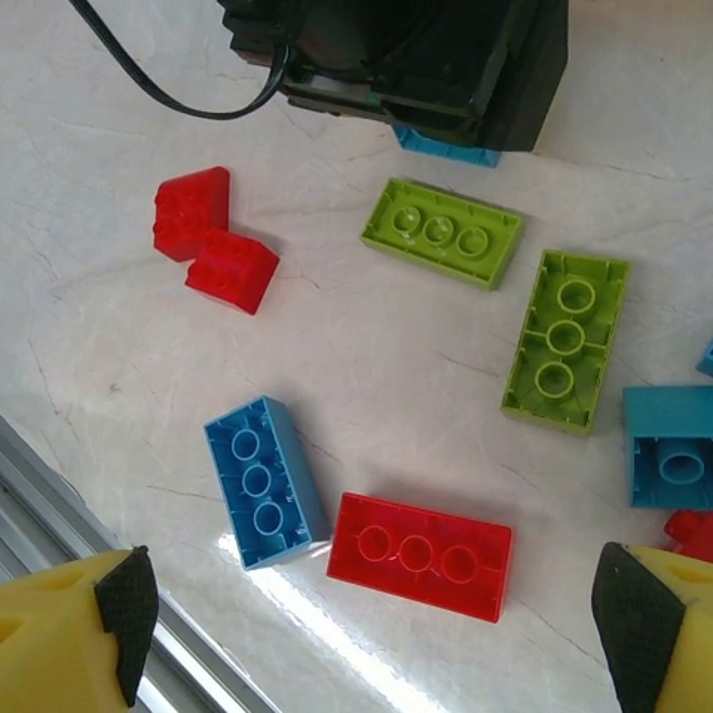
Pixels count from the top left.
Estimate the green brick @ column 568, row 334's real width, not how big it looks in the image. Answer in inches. Approximately 1.2 in.
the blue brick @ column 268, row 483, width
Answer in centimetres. 3.6 cm
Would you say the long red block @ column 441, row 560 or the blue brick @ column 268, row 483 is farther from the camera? I think the blue brick.
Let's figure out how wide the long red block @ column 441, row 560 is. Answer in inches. Best guess: 1.2 in.
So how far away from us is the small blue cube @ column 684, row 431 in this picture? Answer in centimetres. Estimated at 18.1 cm.
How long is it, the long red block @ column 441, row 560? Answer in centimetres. I'd guess 6.4 cm.
